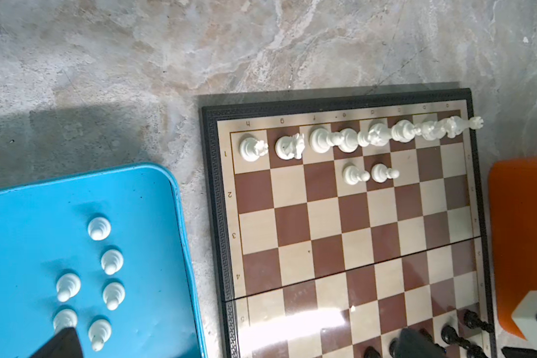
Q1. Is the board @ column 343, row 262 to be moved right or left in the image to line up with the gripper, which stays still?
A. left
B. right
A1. A

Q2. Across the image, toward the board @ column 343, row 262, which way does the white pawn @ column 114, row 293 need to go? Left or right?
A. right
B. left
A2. A

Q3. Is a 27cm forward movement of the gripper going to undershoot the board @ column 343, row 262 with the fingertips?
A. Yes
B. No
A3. B

